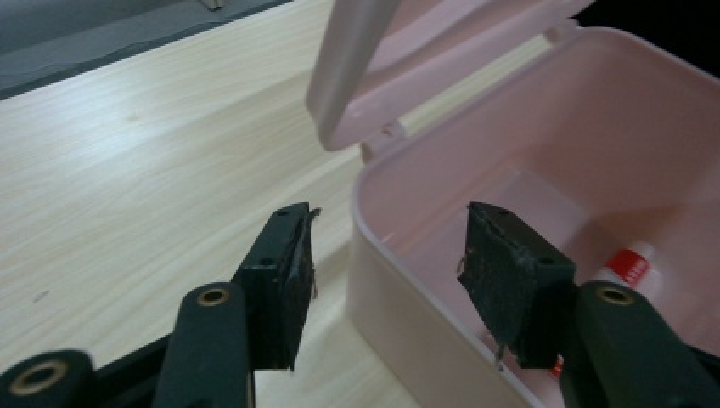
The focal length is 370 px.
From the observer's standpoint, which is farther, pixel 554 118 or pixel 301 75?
pixel 301 75

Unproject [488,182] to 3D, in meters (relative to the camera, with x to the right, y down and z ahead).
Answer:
(0.106, -0.018, 0.305)

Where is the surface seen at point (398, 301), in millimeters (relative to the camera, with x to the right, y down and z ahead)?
(14, 36, 137)

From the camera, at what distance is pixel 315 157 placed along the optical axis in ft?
1.030

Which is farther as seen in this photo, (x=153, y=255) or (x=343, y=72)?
(x=153, y=255)

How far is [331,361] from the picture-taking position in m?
0.225

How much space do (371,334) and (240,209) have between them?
137 millimetres

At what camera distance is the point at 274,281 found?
70mm

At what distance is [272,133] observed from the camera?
0.324 m

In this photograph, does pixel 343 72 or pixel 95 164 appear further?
pixel 95 164

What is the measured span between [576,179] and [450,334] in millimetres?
244

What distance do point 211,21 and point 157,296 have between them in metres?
1.550

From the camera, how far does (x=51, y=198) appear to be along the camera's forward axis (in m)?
0.270

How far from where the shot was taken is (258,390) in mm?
212

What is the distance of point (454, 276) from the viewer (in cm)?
26.0

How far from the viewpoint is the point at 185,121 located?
1.060 feet

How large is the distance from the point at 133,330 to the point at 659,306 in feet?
1.166

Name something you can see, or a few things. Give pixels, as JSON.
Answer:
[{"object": "red band", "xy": [627, 266]}]
